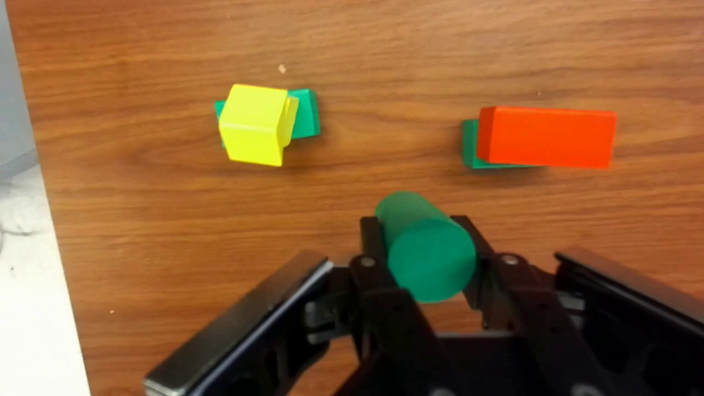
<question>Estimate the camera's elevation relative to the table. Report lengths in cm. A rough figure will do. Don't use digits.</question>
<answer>twenty-eight centimetres</answer>
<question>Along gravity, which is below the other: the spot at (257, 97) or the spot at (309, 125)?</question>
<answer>the spot at (309, 125)</answer>
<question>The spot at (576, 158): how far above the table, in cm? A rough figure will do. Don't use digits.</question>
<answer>six centimetres</answer>
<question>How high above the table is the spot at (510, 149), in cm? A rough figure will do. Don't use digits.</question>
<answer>six centimetres</answer>
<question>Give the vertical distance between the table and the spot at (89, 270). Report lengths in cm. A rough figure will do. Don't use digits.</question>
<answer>zero centimetres</answer>
